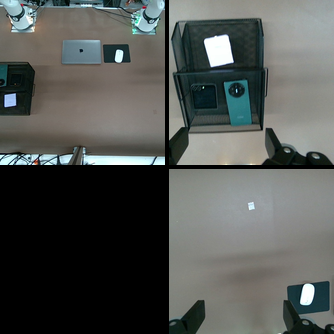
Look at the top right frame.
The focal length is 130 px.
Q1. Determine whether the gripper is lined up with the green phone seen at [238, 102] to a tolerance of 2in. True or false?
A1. true

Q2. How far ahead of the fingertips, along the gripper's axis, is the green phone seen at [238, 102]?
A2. 22.8cm

